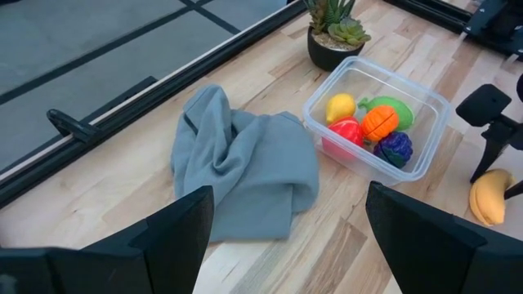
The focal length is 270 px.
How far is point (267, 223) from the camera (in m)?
0.31
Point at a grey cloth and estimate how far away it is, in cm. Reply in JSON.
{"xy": [243, 153], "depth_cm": 30.1}
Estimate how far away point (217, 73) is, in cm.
47.1
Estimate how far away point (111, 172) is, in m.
0.35
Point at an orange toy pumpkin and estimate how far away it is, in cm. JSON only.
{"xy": [380, 122], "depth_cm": 35.9}
